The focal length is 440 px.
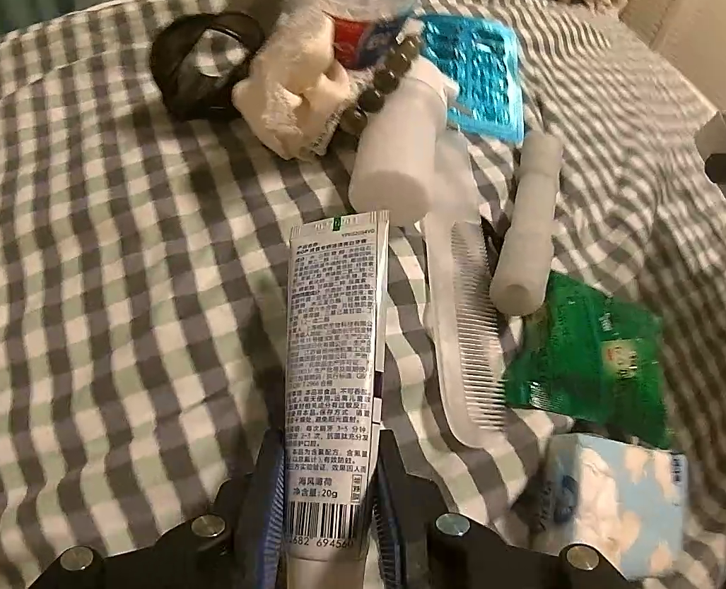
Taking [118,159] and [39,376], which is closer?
[39,376]

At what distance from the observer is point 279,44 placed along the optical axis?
0.466ft

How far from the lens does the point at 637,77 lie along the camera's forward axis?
326mm

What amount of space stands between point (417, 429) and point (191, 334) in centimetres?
8.2

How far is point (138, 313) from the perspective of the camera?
0.14 meters

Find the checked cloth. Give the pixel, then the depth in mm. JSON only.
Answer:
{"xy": [61, 275], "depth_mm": 142}

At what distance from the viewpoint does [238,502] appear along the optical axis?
83mm

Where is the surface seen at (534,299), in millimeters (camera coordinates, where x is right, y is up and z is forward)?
(67, -1, 161)

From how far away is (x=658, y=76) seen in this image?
345 millimetres

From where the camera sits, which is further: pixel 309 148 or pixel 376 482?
pixel 309 148

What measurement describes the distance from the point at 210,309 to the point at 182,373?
0.03m

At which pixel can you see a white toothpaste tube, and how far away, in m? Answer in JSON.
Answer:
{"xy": [336, 310], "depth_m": 0.115}

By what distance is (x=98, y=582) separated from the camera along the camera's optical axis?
0.05 metres

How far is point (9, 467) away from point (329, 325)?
12.1 centimetres

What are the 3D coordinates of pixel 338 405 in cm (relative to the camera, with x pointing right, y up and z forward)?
(-0.6, -2.8, 10.6)

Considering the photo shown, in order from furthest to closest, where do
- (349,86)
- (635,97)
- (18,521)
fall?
1. (635,97)
2. (349,86)
3. (18,521)

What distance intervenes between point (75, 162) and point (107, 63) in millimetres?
81

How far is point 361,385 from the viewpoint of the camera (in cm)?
10.6

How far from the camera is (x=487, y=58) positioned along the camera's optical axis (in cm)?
23.5
